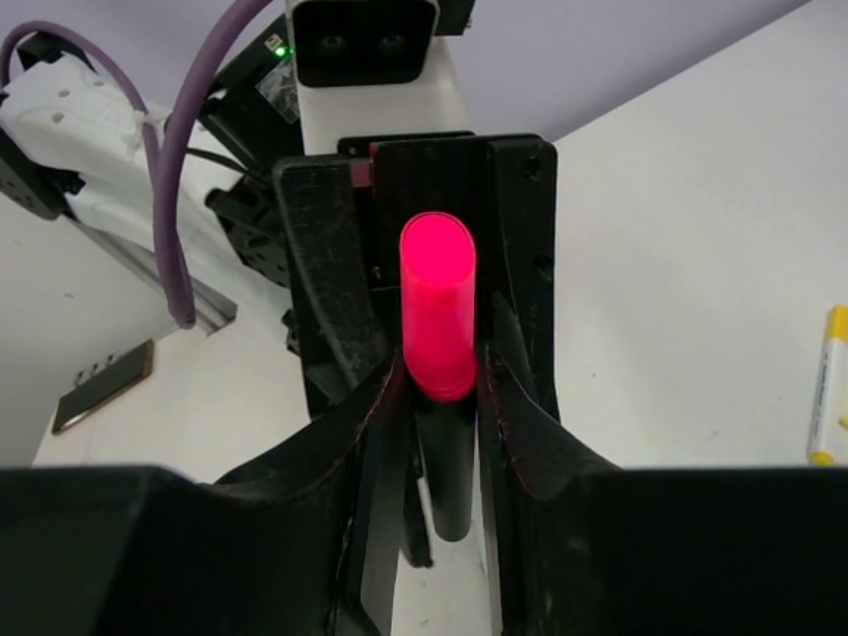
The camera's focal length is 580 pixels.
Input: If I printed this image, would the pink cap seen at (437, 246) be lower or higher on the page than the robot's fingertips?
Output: In the image, the pink cap seen at (437, 246) appears higher than the robot's fingertips.
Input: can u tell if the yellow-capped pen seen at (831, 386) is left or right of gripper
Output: I'd say right.
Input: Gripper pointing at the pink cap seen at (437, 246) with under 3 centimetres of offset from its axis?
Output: no
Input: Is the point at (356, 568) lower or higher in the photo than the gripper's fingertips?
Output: The point at (356, 568) is lower in the photo.
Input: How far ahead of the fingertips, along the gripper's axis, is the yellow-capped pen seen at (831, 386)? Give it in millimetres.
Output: About 112 millimetres.
